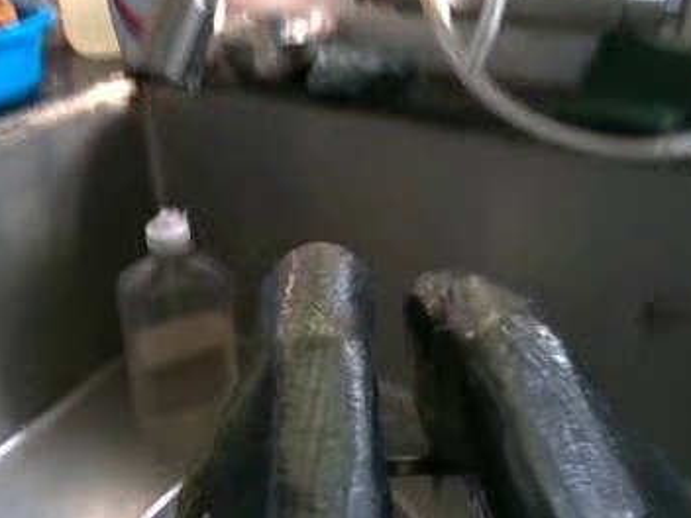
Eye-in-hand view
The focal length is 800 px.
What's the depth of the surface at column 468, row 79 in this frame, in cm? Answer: 45.0
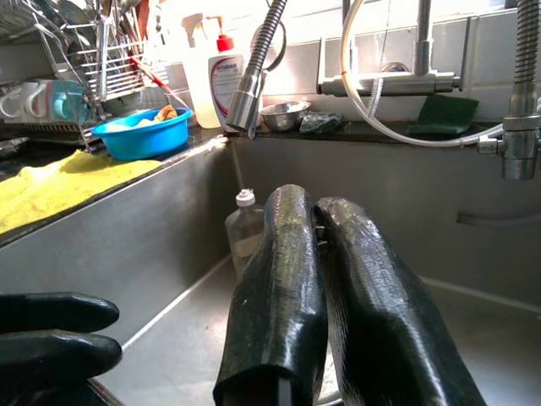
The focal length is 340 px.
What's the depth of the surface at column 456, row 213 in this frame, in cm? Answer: 44.2
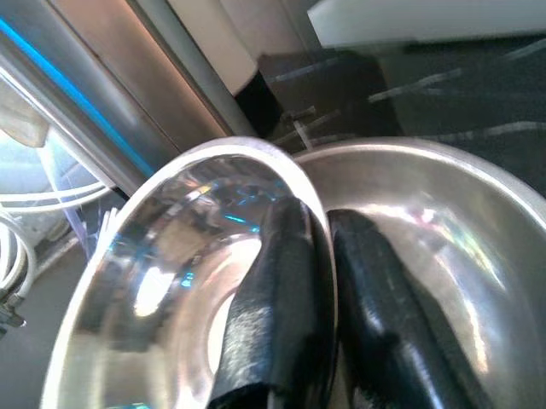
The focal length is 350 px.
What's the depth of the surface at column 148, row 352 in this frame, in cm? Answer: 15.2
